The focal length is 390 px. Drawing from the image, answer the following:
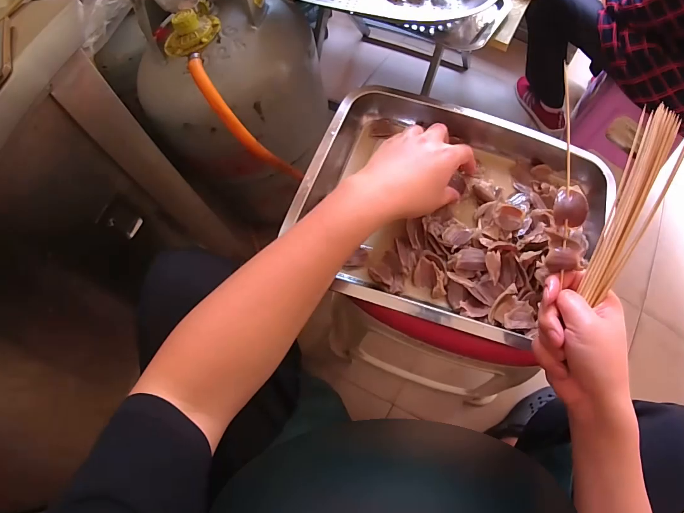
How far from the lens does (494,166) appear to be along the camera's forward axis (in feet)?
1.507

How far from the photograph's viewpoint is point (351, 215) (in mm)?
320

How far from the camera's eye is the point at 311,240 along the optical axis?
1.010 feet

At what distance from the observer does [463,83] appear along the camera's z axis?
3.731ft

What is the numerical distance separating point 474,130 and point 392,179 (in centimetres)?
20.4

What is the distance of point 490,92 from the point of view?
1.085 meters

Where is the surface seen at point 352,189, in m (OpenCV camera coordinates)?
(0.009, -0.058, 0.337)

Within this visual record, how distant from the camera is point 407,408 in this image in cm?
82.5

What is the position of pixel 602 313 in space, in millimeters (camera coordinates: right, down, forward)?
(206, 43, 257)

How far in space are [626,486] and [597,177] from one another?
0.357 m

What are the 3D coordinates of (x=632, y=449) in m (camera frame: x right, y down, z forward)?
(0.232, 0.155, 0.221)

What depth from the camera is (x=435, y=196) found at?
0.370 metres

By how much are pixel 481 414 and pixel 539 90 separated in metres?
0.908

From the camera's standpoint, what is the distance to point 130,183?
1.583ft

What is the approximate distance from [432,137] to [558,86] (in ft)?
2.747

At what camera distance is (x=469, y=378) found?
81.4 cm
